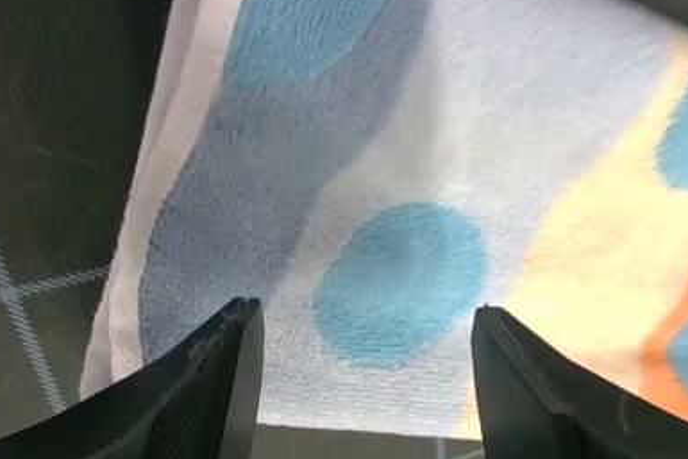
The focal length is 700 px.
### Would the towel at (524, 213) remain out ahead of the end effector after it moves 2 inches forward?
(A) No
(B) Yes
(A)

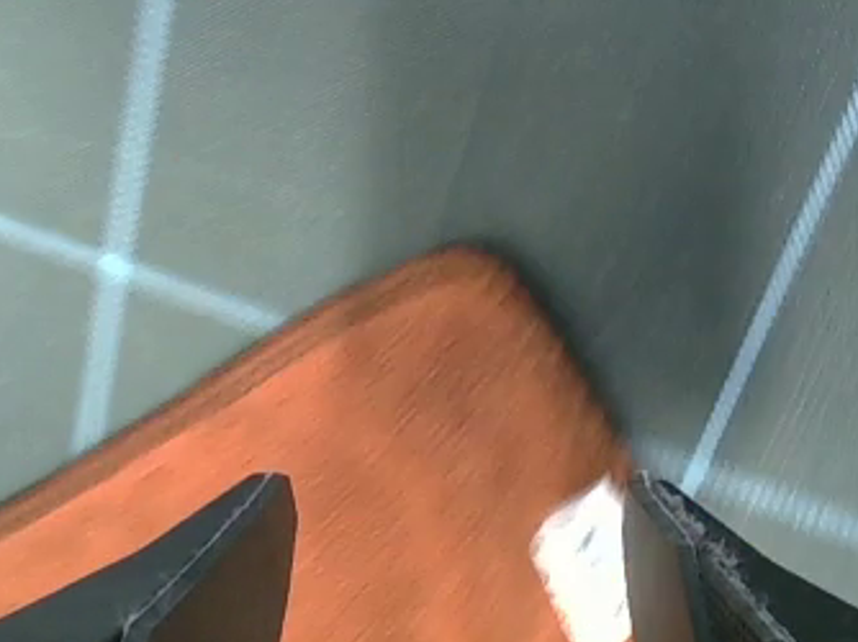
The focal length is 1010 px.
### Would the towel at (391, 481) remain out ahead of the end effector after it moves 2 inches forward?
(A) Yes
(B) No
(B)

